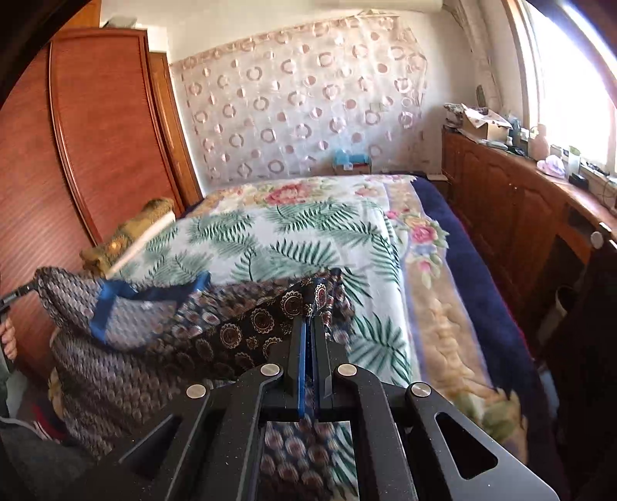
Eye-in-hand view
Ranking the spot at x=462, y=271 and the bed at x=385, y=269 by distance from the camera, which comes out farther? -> spot at x=462, y=271
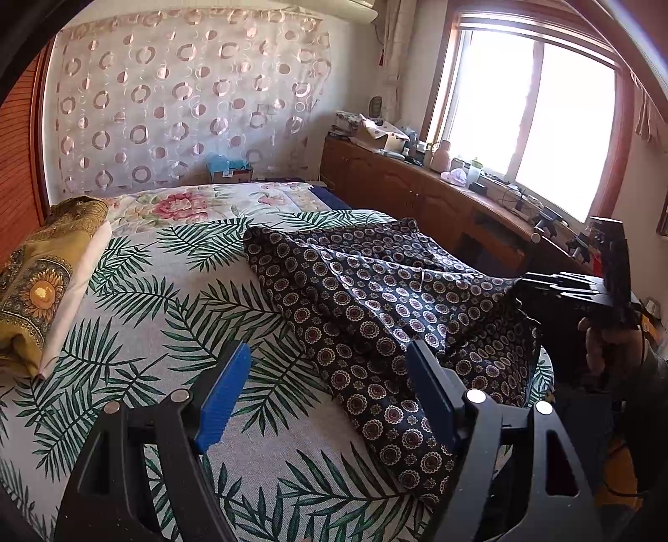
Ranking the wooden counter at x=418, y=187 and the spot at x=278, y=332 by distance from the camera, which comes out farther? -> wooden counter at x=418, y=187
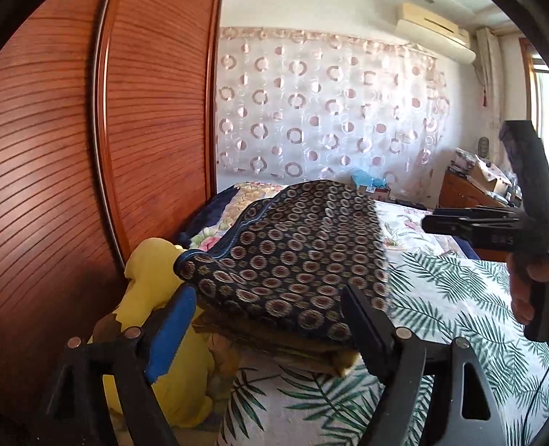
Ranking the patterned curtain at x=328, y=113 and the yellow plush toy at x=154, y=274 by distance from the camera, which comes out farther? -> patterned curtain
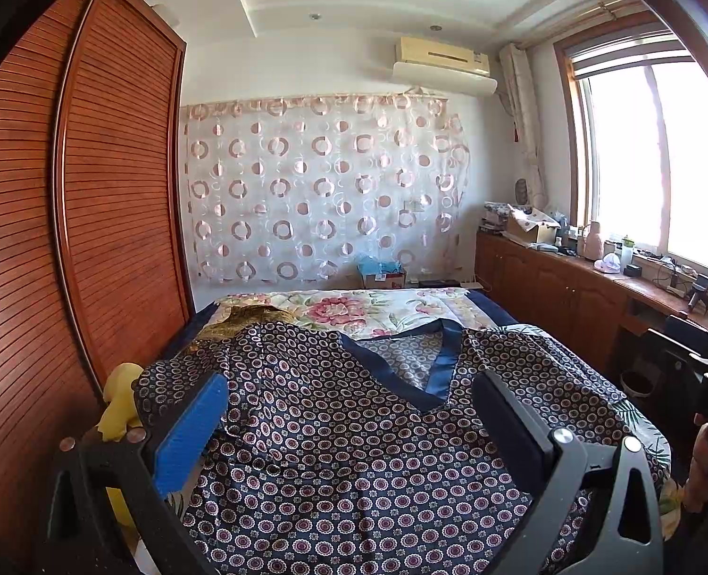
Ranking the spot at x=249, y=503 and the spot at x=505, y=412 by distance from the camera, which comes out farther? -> spot at x=249, y=503
